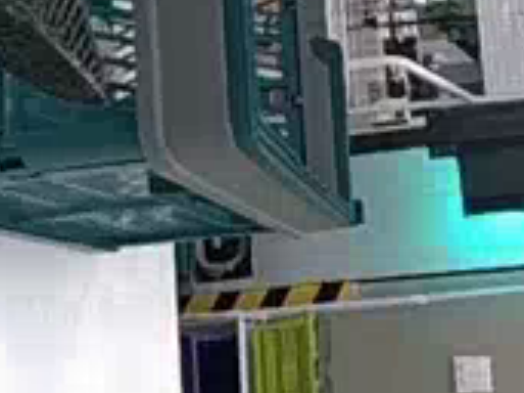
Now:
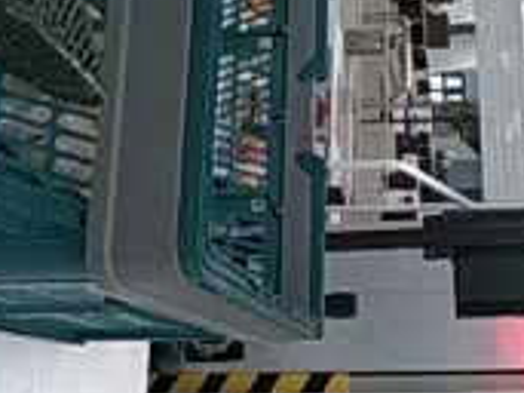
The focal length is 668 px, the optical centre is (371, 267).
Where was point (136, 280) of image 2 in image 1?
[190, 158]
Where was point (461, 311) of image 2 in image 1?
[469, 208]
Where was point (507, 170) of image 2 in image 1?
[507, 61]
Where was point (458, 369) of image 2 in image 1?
[466, 269]
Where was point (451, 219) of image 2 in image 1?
[455, 114]
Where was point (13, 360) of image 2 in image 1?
[53, 269]
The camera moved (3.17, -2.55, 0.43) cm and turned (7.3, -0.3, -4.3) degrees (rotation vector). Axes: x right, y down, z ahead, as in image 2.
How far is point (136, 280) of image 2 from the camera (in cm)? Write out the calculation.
In image 1: (190, 158)
Lens distortion: small
With the camera's turn undone = (190, 158) rotated by (-7.3, 0.3, 4.3) degrees = (202, 231)
Shift in x = 202 - 136 = 66 px
Pixels from centre = 202 - 371 = -169 px
Depth = (focal length · move right - pixels from centre · move ahead) / shift = (668 · 3.17 - (-169) · 0.43) / 66 = (2117.56 - (-72.67)) / 66 = 2190.23 / 66 = 33.2 cm
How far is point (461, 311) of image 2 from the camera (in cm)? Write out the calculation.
In image 1: (469, 208)
Lens distortion: small
With the camera's turn undone = (469, 208) rotated by (-7.3, 0.3, 4.3) degrees = (473, 301)
Shift in x = 473 - 461 = 12 px
Pixels from centre = 473 - 371 = 102 px
Depth = (focal length · move right - pixels from centre · move ahead) / shift = (668 · 3.17 - 102 · 0.43) / 12 = (2117.56 - 43.86) / 12 = 2073.7 / 12 = 172.8 cm
